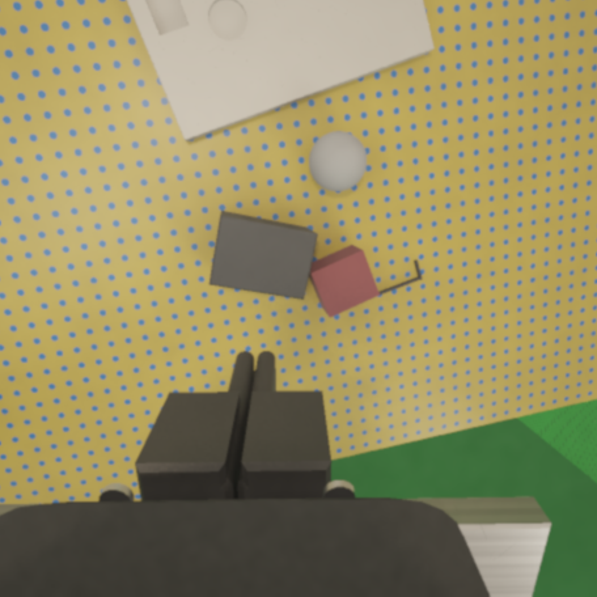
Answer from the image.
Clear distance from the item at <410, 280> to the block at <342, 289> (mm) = 7
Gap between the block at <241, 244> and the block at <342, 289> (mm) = 5
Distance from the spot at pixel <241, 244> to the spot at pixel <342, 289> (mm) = 84
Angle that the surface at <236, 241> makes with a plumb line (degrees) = 90
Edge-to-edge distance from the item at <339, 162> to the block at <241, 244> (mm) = 30
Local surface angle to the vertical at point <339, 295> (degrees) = 90
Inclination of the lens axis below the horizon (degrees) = 71
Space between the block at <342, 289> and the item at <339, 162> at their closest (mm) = 44
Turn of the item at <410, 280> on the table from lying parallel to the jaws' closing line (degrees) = 19
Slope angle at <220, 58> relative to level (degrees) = 0
